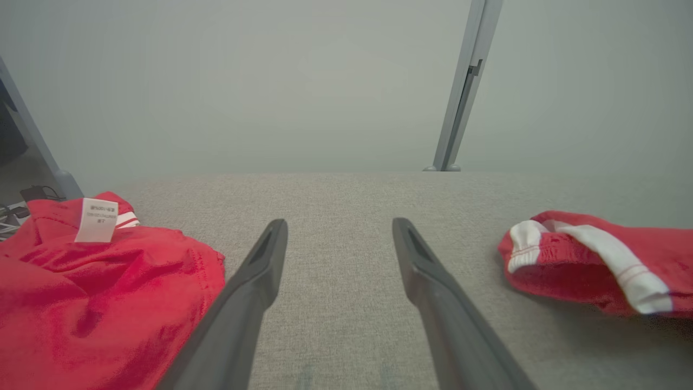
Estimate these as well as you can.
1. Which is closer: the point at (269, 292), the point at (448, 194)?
When the point at (269, 292) and the point at (448, 194) are compared by distance to the camera, the closer is the point at (269, 292).
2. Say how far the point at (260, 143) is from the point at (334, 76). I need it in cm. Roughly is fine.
The point at (260, 143) and the point at (334, 76) are 24 centimeters apart.
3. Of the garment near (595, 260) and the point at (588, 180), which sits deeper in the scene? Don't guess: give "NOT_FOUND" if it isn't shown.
Seen from the camera, of the garment near (595, 260) and the point at (588, 180) the further one is the point at (588, 180).
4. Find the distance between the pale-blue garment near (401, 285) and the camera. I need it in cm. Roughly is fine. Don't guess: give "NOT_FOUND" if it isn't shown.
NOT_FOUND
